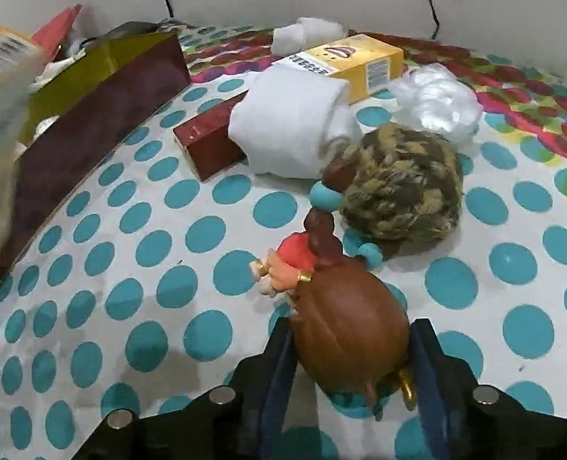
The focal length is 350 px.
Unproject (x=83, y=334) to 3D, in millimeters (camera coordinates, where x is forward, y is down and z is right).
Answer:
(161, 53, -108)

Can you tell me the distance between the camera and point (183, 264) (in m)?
0.175

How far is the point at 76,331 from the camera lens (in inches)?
6.40

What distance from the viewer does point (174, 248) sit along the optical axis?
18.3 cm

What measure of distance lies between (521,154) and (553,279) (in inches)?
3.55

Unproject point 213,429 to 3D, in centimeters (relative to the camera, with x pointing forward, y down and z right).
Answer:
(6.8, 4.3, -1.7)

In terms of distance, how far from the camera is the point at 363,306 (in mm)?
98

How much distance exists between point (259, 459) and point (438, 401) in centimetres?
4.4

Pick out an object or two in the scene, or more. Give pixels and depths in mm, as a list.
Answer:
- white plastic wad (437, 99): 172 mm
- dark red box (210, 136): 197 mm
- white roll (296, 125): 163 mm
- brown round figurine (348, 337): 95 mm
- braided ball (402, 188): 122 mm
- small yellow box (342, 67): 215 mm

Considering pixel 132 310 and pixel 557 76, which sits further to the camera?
pixel 557 76

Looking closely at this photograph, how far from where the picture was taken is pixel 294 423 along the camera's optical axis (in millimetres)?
116

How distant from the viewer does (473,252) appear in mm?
142

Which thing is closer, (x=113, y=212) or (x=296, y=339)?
(x=296, y=339)

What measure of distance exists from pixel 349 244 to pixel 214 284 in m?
0.066

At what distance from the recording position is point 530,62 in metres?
0.247

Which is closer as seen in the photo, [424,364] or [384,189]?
[424,364]

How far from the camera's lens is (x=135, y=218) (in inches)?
8.12

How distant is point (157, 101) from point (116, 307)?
7.70 inches
